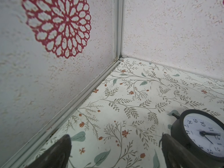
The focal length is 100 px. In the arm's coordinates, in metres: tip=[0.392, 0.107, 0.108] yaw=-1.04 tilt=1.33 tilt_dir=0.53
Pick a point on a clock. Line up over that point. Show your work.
Clock: pixel (206, 136)
Going straight down, the gripper lands at: (117, 166)
Offset right in the picture ≈ 0.156 m
Offset up in the picture ≈ 0.031 m
Picture right, in the arm's axes = (cos(yaw), sin(yaw)) = (cos(-1.04), sin(-1.04)) = (0.506, -0.862)
Picture up, in the arm's axes = (-sin(yaw), cos(yaw)) = (0.862, 0.506)
Move = offset right × picture right + offset up × picture up = 0.156 × (0.506, -0.862) + 0.031 × (0.862, 0.506) = (0.106, -0.119) m
New position = tip + move = (0.392, 0.107) + (0.106, -0.119) = (0.498, -0.012) m
Length of the move = √(0.106² + (-0.119)²) = 0.159 m
Lined up already (within 0.02 m)? 0.159 ≥ 0.02, so no
